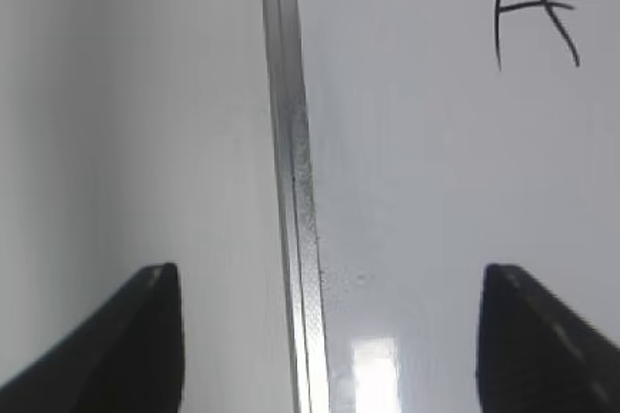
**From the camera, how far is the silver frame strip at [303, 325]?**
around 15.1 in

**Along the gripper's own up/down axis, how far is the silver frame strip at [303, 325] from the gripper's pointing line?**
6.5 in down

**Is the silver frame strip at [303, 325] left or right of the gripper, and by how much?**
0.2 in left

